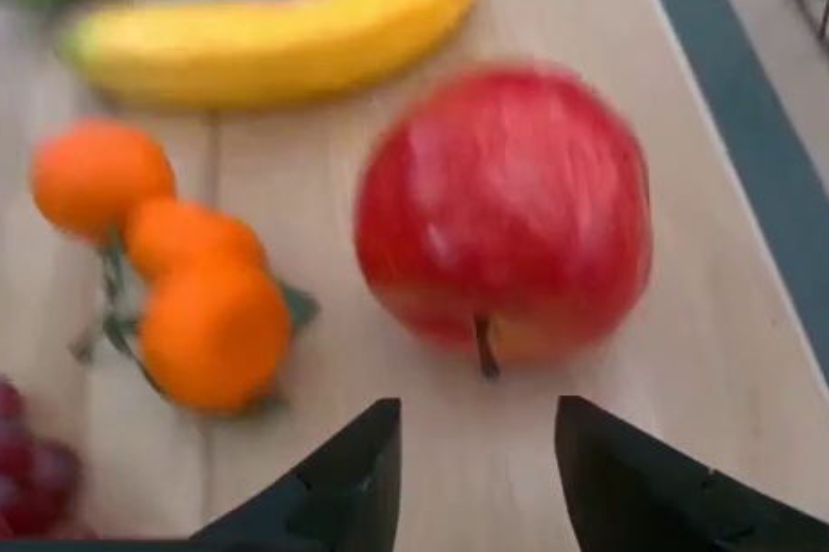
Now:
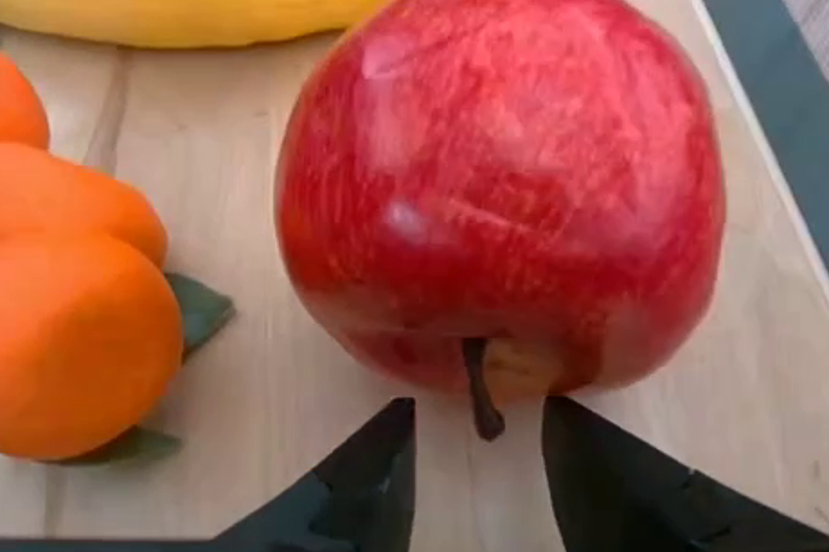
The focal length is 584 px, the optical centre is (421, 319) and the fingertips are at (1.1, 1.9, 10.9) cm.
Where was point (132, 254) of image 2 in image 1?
[252, 271]
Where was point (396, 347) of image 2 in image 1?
[437, 318]
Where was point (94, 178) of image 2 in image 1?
[220, 216]
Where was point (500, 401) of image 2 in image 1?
[499, 357]
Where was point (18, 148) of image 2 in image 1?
[168, 201]
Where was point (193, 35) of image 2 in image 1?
[264, 94]
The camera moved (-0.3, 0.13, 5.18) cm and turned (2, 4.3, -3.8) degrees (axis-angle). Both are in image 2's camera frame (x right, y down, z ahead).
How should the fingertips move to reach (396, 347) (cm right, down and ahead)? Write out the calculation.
Match in image 1: (437, 318)
Lens distortion: small
With the camera's turn undone = (437, 318) rotated by (-2, -4.3, 3.8) degrees = (393, 338)
Shift in y = 338 - 347 = -9 px, too small to triangulate
Depth ≈ 10.1 cm
Right of the camera = (x - centre x) * depth / focal length = (396 - 421) * 10.1 / 584 = -0.4 cm
Down from the camera = (y - centre y) * depth / focal length = (347 - 319) * 10.1 / 584 = 0.5 cm
From the fingertips = (right, down, depth) - fingertips = (-0.4, 0.5, 10.1) - (1.1, 1.9, 10.9) = (-1.5, -1.4, -0.8) cm
If I closed now, would that point be between the fingertips? maybe
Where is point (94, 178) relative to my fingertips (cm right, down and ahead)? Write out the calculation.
Match in image 1: (220, 216)
Lens distortion: small
With the camera's turn undone = (220, 216) rotated by (-2, -4.3, 3.8) degrees = (178, 219)
Shift in x = 178 - 94 = 84 px
Pixels from centre = 178 - 421 = -243 px
Depth = (focal length * move right - pixels from centre * move ahead) / shift = (584 * (-0.3) - (-243) * 5.18) / 84 = (-175.2 - (-1258.74)) / 84 = 1083.54 / 84 = 12.9 cm
Right of the camera = (x - centre x) * depth / focal length = (94 - 421) * 12.9 / 584 = -7.2 cm
Down from the camera = (y - centre y) * depth / focal length = (178 - 319) * 12.9 / 584 = -3.1 cm
From the fingertips = (right, down, depth) - fingertips = (-7.2, -3.1, 12.9) - (1.1, 1.9, 10.9) = (-8.3, -5.0, 2.0) cm
If I closed now, would that point be between the fingertips? no
